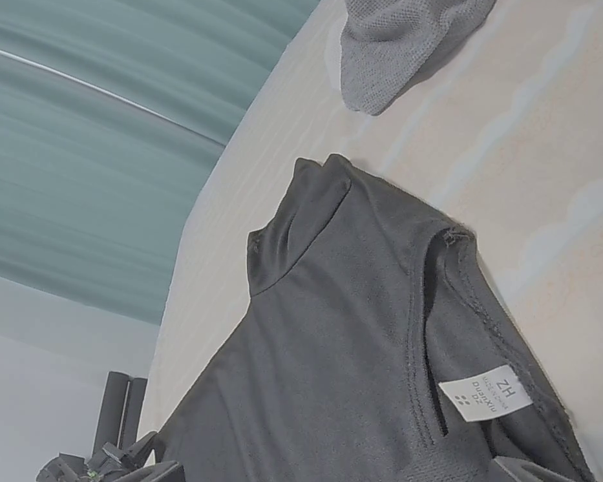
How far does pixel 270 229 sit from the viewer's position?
0.376 meters

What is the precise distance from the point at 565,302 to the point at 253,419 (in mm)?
255

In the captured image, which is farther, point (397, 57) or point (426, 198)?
point (397, 57)

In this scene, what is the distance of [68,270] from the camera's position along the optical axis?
206.7 cm

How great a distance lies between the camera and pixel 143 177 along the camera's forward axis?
1.727m

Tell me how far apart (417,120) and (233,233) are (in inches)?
15.73

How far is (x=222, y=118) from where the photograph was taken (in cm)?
156.6

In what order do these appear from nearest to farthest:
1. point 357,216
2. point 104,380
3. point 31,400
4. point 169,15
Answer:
point 357,216, point 169,15, point 31,400, point 104,380

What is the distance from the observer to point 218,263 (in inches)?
23.43

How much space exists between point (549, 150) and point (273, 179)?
1.314ft

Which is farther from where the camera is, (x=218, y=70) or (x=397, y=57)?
(x=218, y=70)

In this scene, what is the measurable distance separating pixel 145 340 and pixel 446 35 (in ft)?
8.993

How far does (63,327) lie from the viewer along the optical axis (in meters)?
2.109

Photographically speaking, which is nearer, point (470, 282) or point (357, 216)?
point (470, 282)

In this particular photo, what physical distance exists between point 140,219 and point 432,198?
198.8 centimetres

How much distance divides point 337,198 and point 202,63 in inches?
55.38

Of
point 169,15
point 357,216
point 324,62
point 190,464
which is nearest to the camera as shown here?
point 357,216

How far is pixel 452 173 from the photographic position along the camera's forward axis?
0.190 metres

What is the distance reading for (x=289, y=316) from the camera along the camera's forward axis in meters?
0.279

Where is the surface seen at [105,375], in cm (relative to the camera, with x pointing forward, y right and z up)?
(210.7, -144.0, -91.3)

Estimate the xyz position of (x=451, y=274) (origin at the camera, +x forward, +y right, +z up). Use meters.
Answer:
(0.157, 0.074, -0.015)

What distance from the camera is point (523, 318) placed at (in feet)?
0.391

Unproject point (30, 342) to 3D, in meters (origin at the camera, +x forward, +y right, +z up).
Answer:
(1.902, -1.896, -0.613)
